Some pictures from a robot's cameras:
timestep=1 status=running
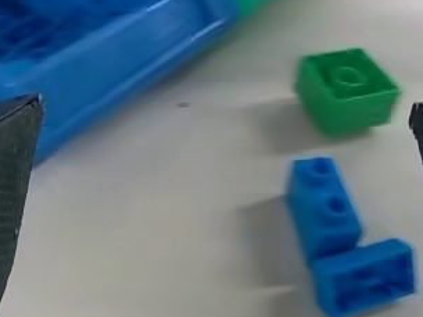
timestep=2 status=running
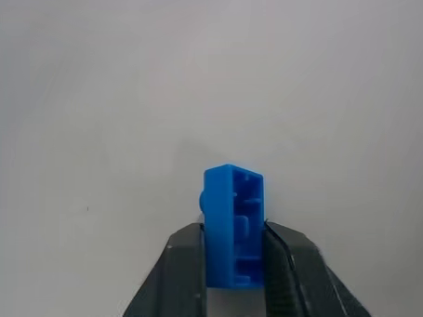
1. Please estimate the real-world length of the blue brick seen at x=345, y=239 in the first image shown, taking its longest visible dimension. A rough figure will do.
34 millimetres.
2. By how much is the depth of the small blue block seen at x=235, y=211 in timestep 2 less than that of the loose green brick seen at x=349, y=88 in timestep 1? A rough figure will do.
125 millimetres.
